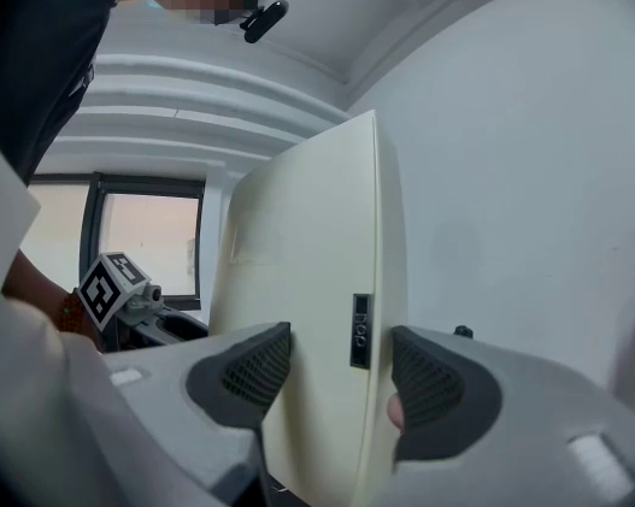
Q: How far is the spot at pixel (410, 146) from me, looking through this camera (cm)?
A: 95
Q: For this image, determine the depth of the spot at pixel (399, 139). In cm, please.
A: 101
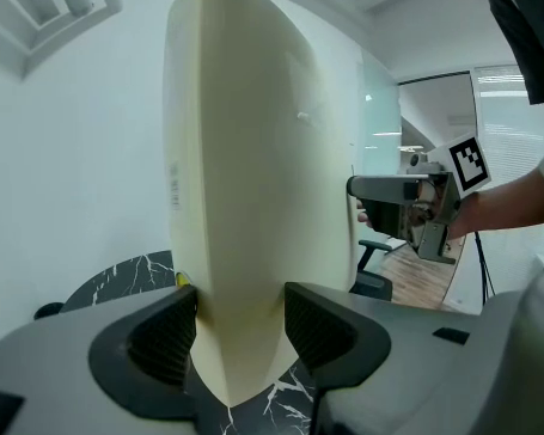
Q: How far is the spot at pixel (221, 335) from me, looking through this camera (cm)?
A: 8
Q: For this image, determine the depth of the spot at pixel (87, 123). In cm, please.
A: 56
